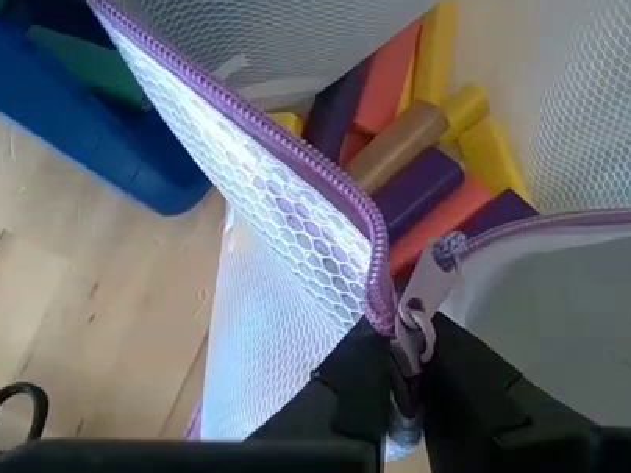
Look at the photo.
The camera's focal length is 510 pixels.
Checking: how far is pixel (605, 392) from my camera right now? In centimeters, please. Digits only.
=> 29.1
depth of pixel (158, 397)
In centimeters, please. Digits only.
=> 28.7
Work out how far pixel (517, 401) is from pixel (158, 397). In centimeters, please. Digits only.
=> 26.0
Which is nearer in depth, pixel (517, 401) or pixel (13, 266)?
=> pixel (517, 401)
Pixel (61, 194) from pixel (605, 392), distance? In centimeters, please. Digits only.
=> 34.3
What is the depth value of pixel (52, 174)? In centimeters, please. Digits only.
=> 30.3
